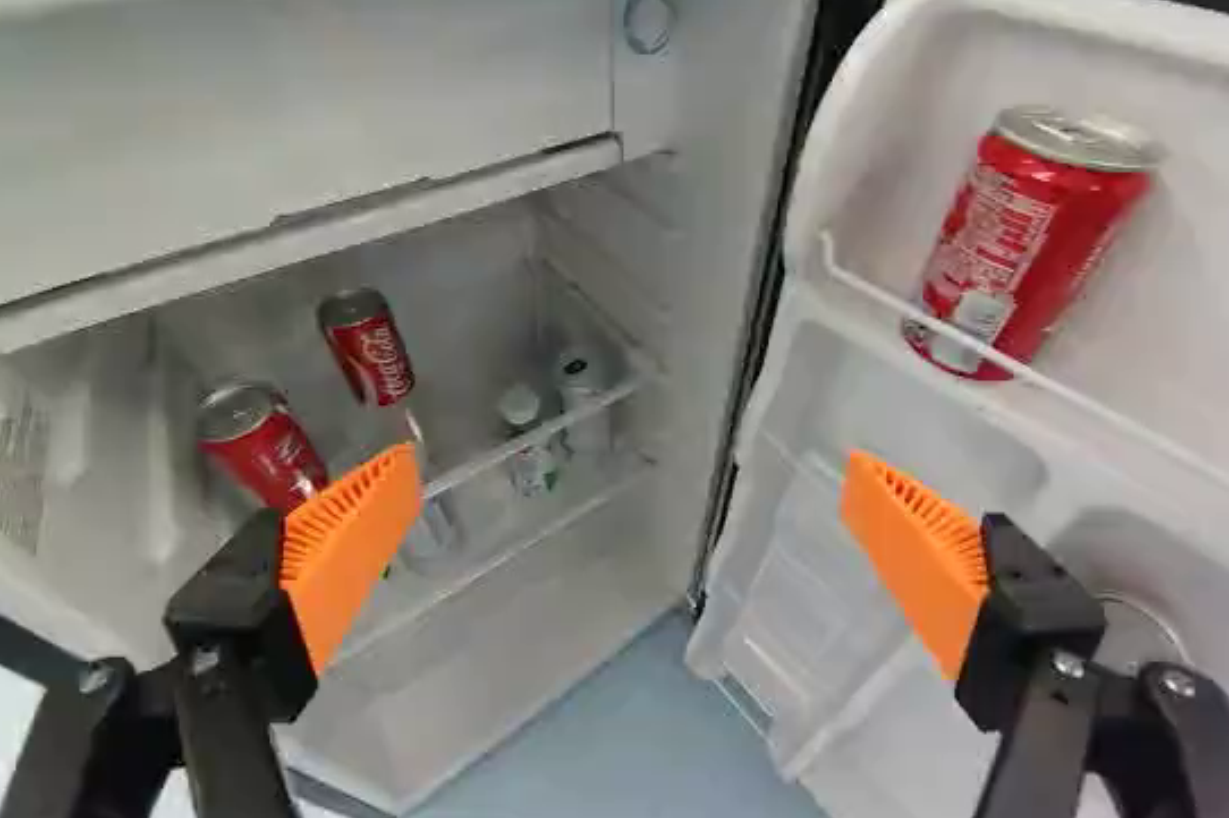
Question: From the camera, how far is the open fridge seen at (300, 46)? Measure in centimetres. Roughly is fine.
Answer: 23 cm

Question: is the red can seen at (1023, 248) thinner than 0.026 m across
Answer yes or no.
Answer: no

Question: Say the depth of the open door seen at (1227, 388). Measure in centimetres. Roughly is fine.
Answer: 20 cm

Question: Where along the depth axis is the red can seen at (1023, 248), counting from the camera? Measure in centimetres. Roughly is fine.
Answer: 20 cm

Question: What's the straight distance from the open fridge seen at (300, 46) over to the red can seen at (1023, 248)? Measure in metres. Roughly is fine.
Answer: 0.30 m

